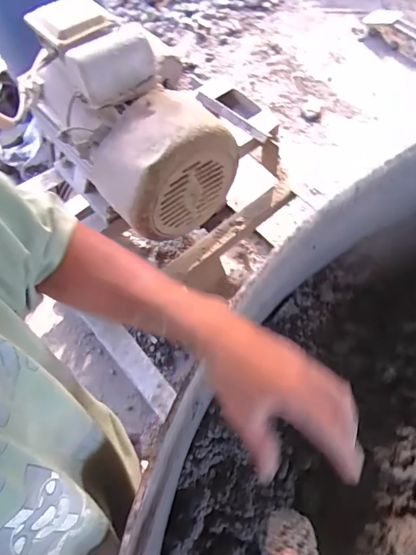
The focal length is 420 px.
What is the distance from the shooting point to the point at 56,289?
418 mm

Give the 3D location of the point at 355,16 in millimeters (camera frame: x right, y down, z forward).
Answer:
(762, -1344, 2168)

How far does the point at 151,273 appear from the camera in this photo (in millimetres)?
398

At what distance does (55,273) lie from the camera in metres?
0.410

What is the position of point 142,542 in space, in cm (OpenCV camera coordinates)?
(-6.1, 24.8, 39.5)

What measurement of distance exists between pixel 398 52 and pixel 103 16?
1881 millimetres

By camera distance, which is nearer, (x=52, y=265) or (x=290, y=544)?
(x=290, y=544)

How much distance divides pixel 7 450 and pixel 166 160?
0.519m

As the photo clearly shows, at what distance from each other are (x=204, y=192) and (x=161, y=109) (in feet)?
0.558

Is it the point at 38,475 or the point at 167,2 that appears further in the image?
the point at 167,2

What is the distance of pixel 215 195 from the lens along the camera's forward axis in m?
0.846

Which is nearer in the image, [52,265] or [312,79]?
[52,265]

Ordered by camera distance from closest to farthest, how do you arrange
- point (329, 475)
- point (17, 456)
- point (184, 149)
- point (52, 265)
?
point (17, 456), point (52, 265), point (329, 475), point (184, 149)

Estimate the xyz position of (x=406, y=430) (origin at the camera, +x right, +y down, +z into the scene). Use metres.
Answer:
(0.261, 0.200, 0.546)

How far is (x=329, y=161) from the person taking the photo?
6.207 ft

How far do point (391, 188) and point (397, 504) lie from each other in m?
0.415

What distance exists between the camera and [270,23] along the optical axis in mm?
2196

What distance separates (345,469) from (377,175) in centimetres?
34.7

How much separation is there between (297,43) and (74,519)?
2.329 m

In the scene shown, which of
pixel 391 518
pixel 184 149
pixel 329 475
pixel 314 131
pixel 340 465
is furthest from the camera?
pixel 314 131

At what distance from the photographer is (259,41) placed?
2105mm

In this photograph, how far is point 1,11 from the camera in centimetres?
150.4

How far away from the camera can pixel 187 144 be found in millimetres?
676
